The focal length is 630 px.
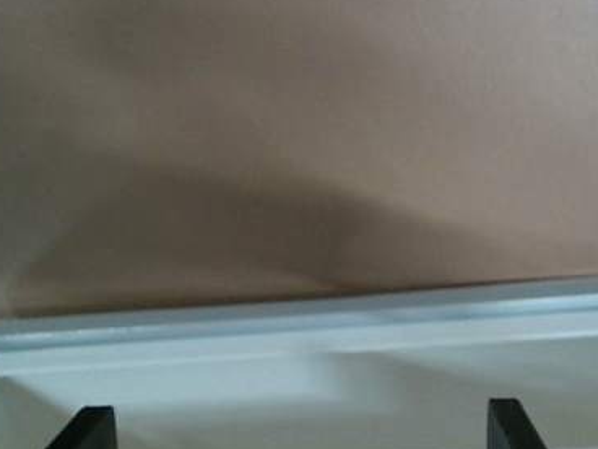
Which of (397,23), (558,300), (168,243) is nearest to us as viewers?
(397,23)

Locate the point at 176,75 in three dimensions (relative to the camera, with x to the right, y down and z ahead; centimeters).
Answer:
(-3.8, -4.7, 19.8)

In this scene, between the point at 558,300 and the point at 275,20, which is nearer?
the point at 275,20

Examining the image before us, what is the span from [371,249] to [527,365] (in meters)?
0.064

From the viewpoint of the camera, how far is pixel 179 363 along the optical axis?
21.7cm

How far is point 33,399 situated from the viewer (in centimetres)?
23.0

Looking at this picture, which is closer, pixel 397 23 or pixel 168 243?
pixel 397 23

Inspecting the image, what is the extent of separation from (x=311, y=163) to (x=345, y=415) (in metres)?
0.086

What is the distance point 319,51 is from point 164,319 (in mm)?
108

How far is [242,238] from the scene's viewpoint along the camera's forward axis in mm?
225

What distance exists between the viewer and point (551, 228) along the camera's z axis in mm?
208

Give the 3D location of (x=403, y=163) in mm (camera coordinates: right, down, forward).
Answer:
(34, -20, 203)

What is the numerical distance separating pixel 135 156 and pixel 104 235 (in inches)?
1.37

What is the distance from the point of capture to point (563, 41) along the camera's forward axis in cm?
17.8

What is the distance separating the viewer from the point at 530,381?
0.204m

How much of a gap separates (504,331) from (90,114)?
152 millimetres

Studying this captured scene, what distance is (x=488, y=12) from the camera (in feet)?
0.579

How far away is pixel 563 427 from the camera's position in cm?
21.0

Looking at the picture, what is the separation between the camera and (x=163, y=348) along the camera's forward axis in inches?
8.80

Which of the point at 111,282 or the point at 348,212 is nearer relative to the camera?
the point at 348,212

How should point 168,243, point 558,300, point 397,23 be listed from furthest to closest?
point 168,243, point 558,300, point 397,23

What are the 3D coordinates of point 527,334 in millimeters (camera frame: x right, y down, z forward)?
(73, 35, 200)

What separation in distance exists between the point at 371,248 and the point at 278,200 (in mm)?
36
